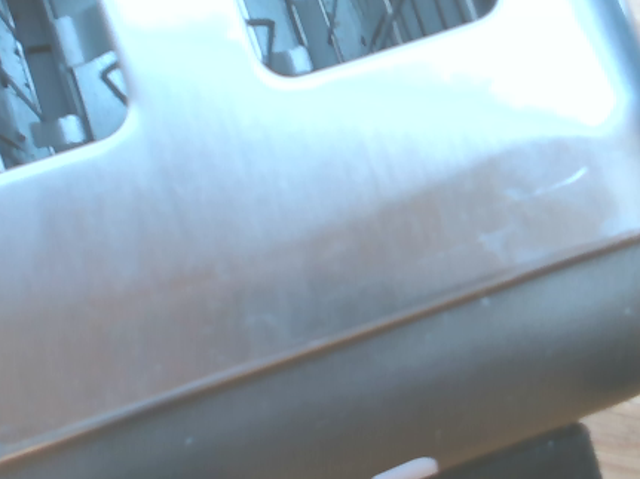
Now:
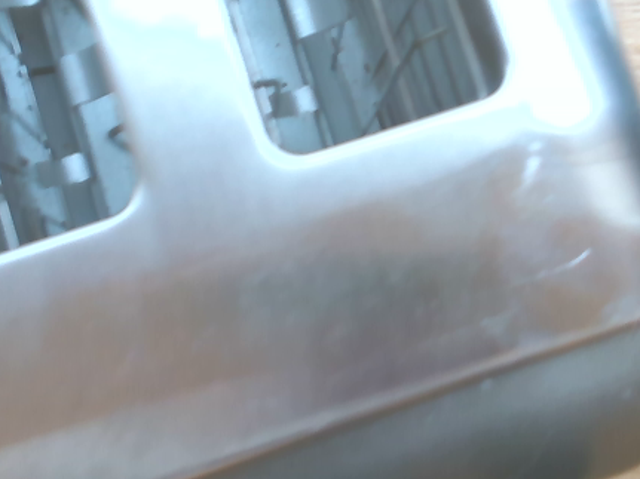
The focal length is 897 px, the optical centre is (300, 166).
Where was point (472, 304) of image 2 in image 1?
[469, 221]
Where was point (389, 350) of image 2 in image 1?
[386, 267]
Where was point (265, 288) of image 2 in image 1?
[260, 206]
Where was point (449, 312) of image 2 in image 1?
[445, 228]
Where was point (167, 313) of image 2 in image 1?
[162, 231]
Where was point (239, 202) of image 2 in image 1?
[234, 121]
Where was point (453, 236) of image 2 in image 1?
[449, 154]
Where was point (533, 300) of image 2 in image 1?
[530, 216]
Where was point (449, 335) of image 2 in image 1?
[446, 252]
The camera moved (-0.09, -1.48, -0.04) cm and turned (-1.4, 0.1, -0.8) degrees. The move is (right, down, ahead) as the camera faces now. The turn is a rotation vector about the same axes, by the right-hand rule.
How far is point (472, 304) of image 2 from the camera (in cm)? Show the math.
Match in image 1: (469, 221)
Lens distortion: small
Corrected for the turn = (469, 221) rotated by (1.4, -0.1, 0.8) degrees = (467, 201)
Parallax in y = 201 - 304 = -103 px
Pixels from centre = 201 - 166 = 35 px
Depth = (focal length * move down - pixels from centre * move ahead) / parallax = (897 * (-1.48) - 35 * (-0.04)) / (-103) = (-1327.56 - (-1.4)) / (-103) = -1326.16 / (-103) = 12.9 cm
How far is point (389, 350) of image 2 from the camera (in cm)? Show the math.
Match in image 1: (386, 267)
Lens distortion: small
Corrected for the turn = (386, 267) rotated by (1.4, -0.1, 0.8) degrees = (383, 246)
Parallax in y = 246 - 350 = -104 px
Pixels from centre = 246 - 166 = 80 px
Depth = (focal length * move down - pixels from centre * move ahead) / parallax = (897 * (-1.48) - 80 * (-0.04)) / (-104) = (-1327.56 - (-3.2)) / (-104) = -1324.36 / (-104) = 12.7 cm
